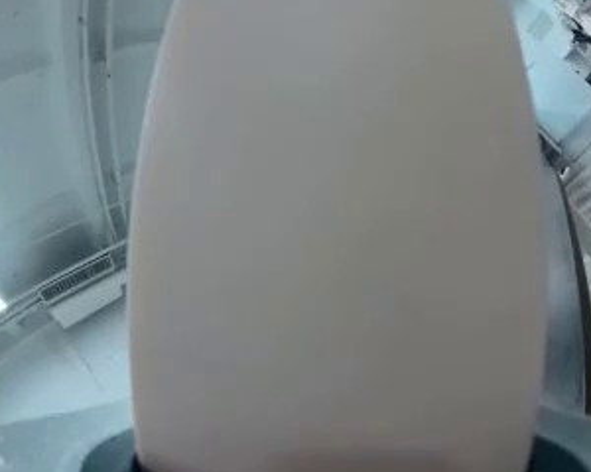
### Is the folder at (341, 179) nearer the camera than the point at (89, 315), or is it the reverse?
The folder at (341, 179)

### If you stretched a string from the folder at (341, 179) straight to the point at (438, 105), how long would it be (cm)? Round it.
Approximately 4 cm

### Depth-wise, how much farther is the point at (73, 166) than the point at (243, 295) (cm)? Round it.
Approximately 248 cm

### which is nearer, the point at (438, 105) or the point at (73, 231)
The point at (438, 105)

### How far is the point at (361, 215) from the point at (73, 166) (cm)? Round it.
Approximately 337 cm

### I want to know how far the point at (361, 215) is from the camera. (Unit: cm) Round it.
Approximately 7 cm

### The point at (52, 235) is how far from the camera (cm)? Round it.
Approximately 287 cm

### what is distance between the point at (243, 295) and the point at (73, 231)
(Unit: cm) Round it.
Approximately 397 cm

